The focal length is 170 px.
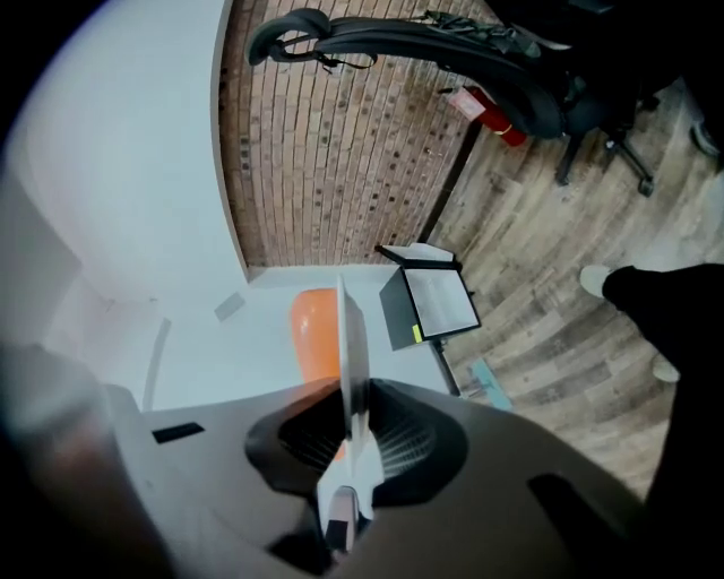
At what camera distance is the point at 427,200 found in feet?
3.54

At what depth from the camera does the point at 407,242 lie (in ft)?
4.38

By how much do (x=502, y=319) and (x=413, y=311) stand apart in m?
0.52

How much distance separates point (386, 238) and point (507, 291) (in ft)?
2.87

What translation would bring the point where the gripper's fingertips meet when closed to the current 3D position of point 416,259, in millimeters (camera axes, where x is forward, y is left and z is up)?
(807, -302, 219)

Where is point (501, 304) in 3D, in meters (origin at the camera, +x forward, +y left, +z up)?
(0.776, -0.749, -0.083)

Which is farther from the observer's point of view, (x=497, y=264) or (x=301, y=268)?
(x=301, y=268)

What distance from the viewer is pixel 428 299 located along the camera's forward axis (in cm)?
91.5

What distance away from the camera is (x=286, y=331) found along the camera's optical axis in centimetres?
104.4

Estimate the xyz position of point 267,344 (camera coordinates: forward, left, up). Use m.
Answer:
(0.969, 0.608, -0.348)

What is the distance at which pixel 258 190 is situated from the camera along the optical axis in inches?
30.59

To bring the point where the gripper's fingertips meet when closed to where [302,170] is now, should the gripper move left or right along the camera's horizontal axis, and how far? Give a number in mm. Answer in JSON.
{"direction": "left", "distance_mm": 317}

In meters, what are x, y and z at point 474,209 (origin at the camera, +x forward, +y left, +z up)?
(0.889, -0.685, 0.493)

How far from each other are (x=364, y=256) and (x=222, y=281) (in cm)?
106.7

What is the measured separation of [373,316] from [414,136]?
114.8cm

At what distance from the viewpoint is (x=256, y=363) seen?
0.88 meters

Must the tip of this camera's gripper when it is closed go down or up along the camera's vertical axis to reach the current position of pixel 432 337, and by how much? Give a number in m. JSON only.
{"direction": "down", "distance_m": 0.183}

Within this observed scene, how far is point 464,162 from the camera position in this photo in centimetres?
88.3

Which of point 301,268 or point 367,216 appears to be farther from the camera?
point 301,268

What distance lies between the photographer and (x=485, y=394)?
0.82 meters

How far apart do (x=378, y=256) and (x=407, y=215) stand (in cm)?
40.0

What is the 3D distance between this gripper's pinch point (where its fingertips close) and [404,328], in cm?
82.8

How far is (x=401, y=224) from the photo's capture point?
1.19 m

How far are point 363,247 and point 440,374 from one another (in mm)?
1097

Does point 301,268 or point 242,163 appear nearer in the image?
point 242,163
